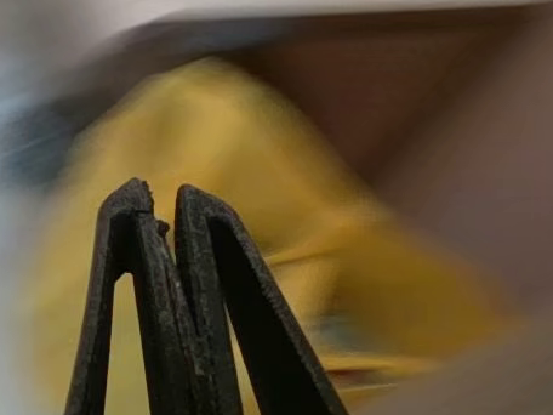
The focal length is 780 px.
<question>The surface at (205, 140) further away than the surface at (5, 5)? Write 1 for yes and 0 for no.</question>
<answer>0</answer>
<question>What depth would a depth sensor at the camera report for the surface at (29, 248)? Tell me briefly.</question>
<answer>The distance between the lens and the surface at (29, 248) is 80.2 cm.</answer>
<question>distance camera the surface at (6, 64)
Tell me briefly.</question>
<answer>The distance between the lens and the surface at (6, 64) is 81.8 cm.</answer>
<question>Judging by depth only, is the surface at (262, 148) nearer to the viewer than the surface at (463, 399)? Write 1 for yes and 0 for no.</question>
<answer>0</answer>
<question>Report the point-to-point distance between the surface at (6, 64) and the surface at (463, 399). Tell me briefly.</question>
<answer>The Euclidean distance from the surface at (6, 64) to the surface at (463, 399) measures 63.1 cm.</answer>
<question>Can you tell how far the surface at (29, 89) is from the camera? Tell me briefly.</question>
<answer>Measured from the camera, the surface at (29, 89) is 80.2 cm away.</answer>
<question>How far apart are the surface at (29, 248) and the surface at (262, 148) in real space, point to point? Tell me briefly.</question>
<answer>Going straight from the surface at (29, 248) to the surface at (262, 148) covers 35.6 cm.</answer>
